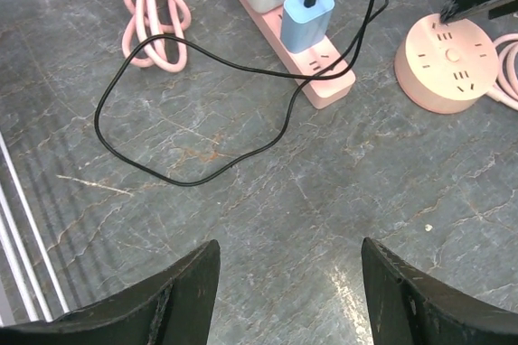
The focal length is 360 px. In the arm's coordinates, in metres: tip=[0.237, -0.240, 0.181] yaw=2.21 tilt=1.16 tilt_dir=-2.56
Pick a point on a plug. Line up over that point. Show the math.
Plug: at (308, 9)
Where the gripper would land: (268, 278)
Gap right in the image ≈ 0.026 m
Gap up in the image ≈ 0.216 m
Image right, in the arm's axes = (cos(yaw), sin(yaw)) = (cos(2.21), sin(2.21)) = (-0.597, 0.803)
Image up, in the arm's axes = (-sin(yaw), cos(yaw)) = (-0.803, -0.597)
Move = gap right × image right + gap up × image up = 0.026 × (-0.597, 0.803) + 0.216 × (-0.803, -0.597) = (-0.189, -0.108) m
Target = tip + move = (0.237, -0.240) + (-0.189, -0.108) = (0.048, -0.348) m
Distance to move = √((-0.189)² + (-0.108)²) = 0.218 m
Lined up to begin with (within 0.02 m)? 0.218 ≥ 0.02, so no
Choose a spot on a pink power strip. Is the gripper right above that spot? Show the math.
Pink power strip: at (322, 93)
Where the gripper would land: (268, 278)
Gap right in the image ≈ 0.046 m
Gap up in the image ≈ 0.165 m
Image right, in the arm's axes = (cos(yaw), sin(yaw)) = (cos(2.21), sin(2.21)) = (-0.597, 0.803)
Image up, in the arm's axes = (-sin(yaw), cos(yaw)) = (-0.803, -0.597)
Move = gap right × image right + gap up × image up = 0.046 × (-0.597, 0.803) + 0.165 × (-0.803, -0.597) = (-0.160, -0.062) m
Target = tip + move = (0.237, -0.240) + (-0.160, -0.062) = (0.077, -0.302) m
Distance to move = √((-0.160)² + (-0.062)²) = 0.172 m
Lined up (within 0.02 m)? 0.172 ≥ 0.02, so no
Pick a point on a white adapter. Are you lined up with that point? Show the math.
White adapter: at (264, 0)
Where the gripper would land: (268, 278)
Gap right in the image ≈ -0.011 m
Gap up in the image ≈ 0.242 m
Image right, in the arm's axes = (cos(yaw), sin(yaw)) = (cos(2.21), sin(2.21)) = (-0.597, 0.803)
Image up, in the arm's axes = (-sin(yaw), cos(yaw)) = (-0.803, -0.597)
Move = gap right × image right + gap up × image up = -0.011 × (-0.597, 0.803) + 0.242 × (-0.803, -0.597) = (-0.188, -0.153) m
Target = tip + move = (0.237, -0.240) + (-0.188, -0.153) = (0.049, -0.393) m
Distance to move = √((-0.188)² + (-0.153)²) = 0.242 m
Lined up (within 0.02 m)? 0.242 ≥ 0.02, so no
